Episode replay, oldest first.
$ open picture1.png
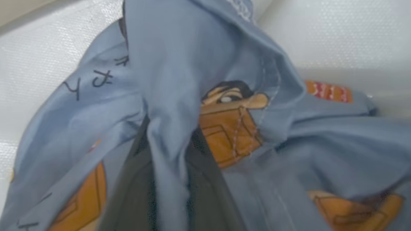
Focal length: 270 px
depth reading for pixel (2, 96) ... 5.5 inches
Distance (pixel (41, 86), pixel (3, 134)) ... 1.4 inches
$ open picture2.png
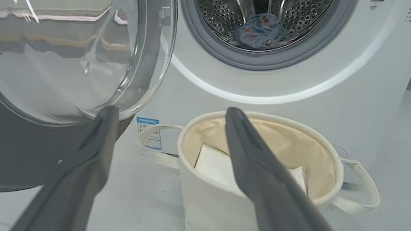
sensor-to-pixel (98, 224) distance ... 24.8 inches
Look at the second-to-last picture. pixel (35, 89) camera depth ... 5.7 inches
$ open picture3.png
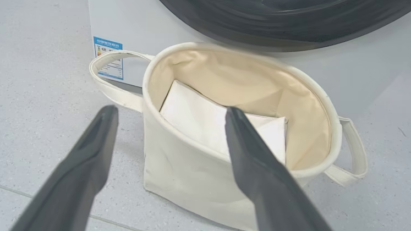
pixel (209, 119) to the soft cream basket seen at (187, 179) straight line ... 7.1 inches
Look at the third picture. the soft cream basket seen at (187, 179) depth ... 16.0 inches
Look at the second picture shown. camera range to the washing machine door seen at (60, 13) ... 11.8 inches
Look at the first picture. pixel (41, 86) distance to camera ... 5.6 inches
